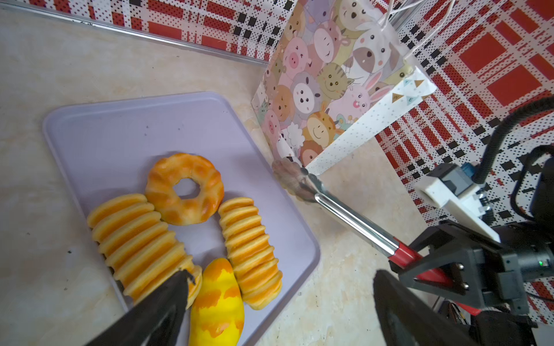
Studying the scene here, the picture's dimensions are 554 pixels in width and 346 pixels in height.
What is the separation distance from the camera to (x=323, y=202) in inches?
10.06

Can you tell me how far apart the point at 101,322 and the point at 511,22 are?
3.140 feet

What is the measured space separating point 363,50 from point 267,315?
1.181ft

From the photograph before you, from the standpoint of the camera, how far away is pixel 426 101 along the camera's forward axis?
64.5 cm

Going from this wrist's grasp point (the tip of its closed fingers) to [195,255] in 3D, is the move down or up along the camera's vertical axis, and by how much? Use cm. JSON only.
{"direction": "down", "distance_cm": 5.7}

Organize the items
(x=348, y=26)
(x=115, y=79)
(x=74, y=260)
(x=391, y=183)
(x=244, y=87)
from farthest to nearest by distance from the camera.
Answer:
(x=391, y=183) > (x=244, y=87) > (x=115, y=79) > (x=348, y=26) > (x=74, y=260)

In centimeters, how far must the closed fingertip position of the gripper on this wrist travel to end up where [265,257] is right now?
19.1

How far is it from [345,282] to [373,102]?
30.4 cm

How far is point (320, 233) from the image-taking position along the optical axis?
1.294 ft

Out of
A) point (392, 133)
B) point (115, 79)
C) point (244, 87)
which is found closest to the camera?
point (115, 79)

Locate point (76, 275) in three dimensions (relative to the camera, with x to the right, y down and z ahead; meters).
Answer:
(-0.217, 0.103, 0.206)

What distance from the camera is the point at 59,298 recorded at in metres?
0.193

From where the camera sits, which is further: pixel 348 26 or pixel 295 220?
pixel 295 220

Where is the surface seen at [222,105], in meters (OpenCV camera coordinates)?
(-0.124, -0.129, 0.413)

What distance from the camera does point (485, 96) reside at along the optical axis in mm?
540

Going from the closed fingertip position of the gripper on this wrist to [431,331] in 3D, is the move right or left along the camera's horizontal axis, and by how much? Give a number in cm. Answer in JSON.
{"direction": "right", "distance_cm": 4.6}

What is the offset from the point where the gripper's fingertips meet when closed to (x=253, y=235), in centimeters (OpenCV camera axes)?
(-3.9, 3.5, 18.5)

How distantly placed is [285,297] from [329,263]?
0.114 m

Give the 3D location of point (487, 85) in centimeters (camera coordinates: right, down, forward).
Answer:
(56.7, -22.1, 53.5)

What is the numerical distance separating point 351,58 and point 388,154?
600 mm

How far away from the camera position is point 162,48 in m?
0.403

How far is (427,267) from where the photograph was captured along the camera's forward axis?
22.9cm

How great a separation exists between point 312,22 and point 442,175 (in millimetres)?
262

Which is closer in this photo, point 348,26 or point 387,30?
point 387,30

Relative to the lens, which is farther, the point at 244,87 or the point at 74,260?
the point at 244,87

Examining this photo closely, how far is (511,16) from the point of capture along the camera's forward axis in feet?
1.601

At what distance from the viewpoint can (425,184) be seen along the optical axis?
0.776 ft
